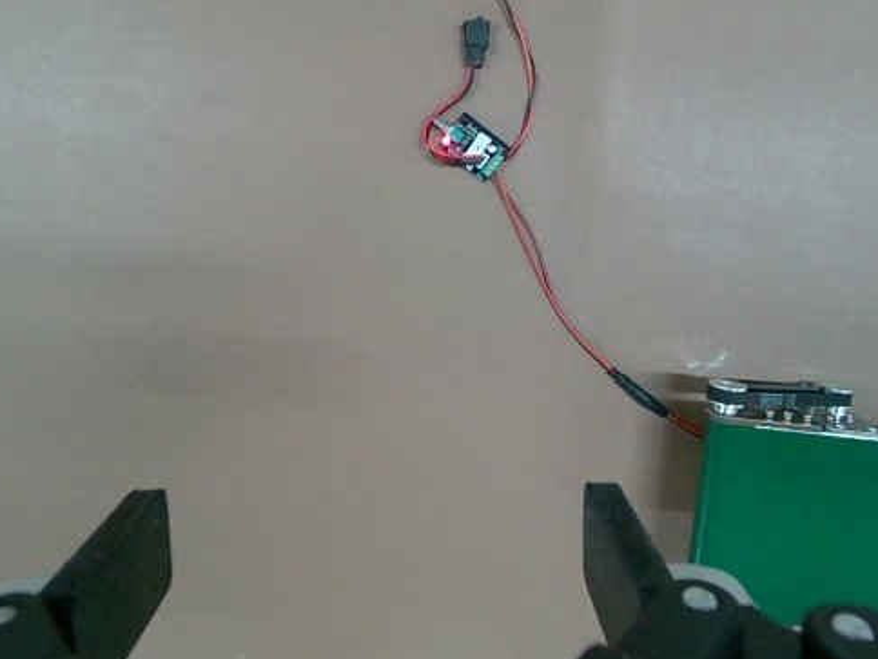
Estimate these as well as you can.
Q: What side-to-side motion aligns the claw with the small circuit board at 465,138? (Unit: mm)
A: Right 42 mm.
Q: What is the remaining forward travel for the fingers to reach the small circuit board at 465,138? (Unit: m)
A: 0.41 m.
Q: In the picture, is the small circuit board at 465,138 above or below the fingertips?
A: Above.
